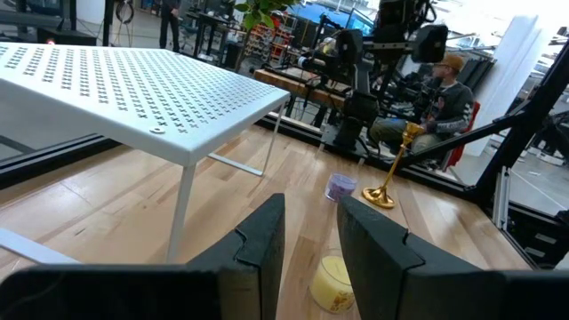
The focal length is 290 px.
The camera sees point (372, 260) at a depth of 0.074 m.
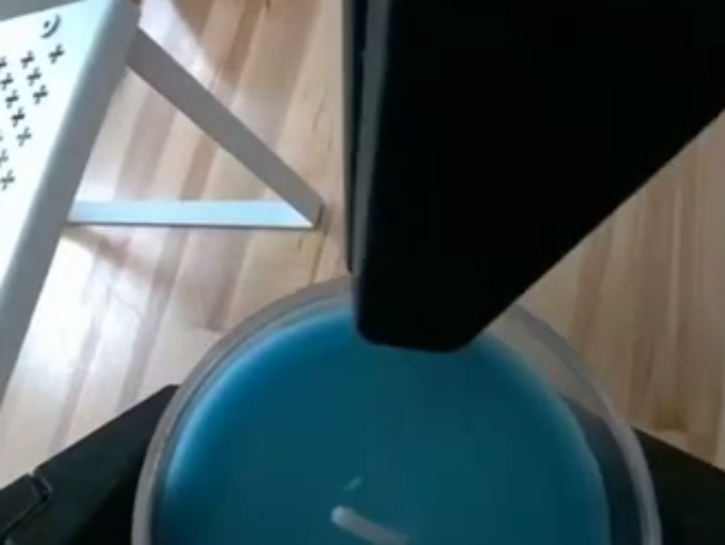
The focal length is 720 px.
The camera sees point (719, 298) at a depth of 0.284 m.
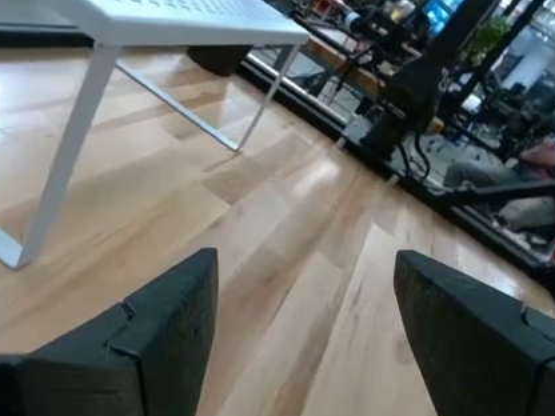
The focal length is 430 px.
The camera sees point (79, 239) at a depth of 0.292 m.
